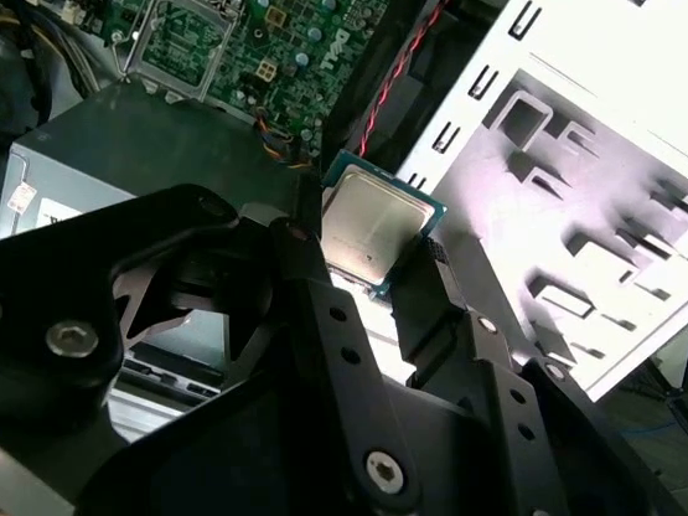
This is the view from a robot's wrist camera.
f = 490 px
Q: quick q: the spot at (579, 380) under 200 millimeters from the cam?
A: No
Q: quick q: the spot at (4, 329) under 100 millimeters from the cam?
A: Yes
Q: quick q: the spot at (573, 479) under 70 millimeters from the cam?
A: No
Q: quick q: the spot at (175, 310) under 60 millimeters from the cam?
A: No
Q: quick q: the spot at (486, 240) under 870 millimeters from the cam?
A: Yes
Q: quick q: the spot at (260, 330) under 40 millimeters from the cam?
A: No
